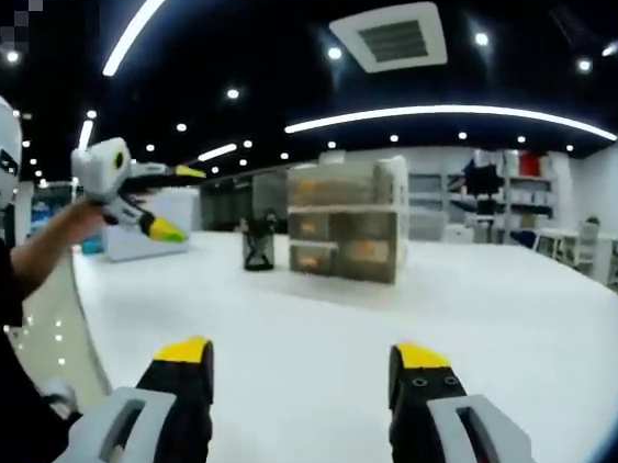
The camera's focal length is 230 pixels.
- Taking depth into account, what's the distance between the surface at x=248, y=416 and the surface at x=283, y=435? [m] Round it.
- About 0.03 metres.
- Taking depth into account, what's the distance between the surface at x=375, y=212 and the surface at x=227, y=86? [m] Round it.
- About 3.44 metres.
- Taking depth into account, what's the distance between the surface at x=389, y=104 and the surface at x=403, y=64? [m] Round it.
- About 1.54 metres.
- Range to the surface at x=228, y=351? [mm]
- The surface at x=228, y=351 sits about 201 millimetres away.
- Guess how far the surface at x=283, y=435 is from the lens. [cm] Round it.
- I'd estimate 10 centimetres.
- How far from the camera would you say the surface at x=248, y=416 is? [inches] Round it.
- Approximately 5 inches.
